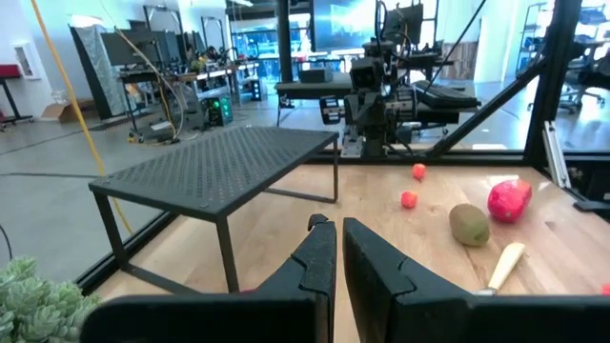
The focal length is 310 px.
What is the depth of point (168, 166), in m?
0.431
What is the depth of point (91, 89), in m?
4.858
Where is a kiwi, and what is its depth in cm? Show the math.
Location: (469, 223)
Edge pixels: (465, 204), (473, 245)
Size in pixels = √((473 - 465)² + (245 - 204)²) = 42 px
Actual size ≈ 6.2 cm
Depth = focal length · actual size / size in pixels = 310 · 6.2 / 42 = 45.8 cm
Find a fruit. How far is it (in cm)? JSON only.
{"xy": [509, 198], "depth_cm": 48.8}
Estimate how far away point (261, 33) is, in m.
4.760
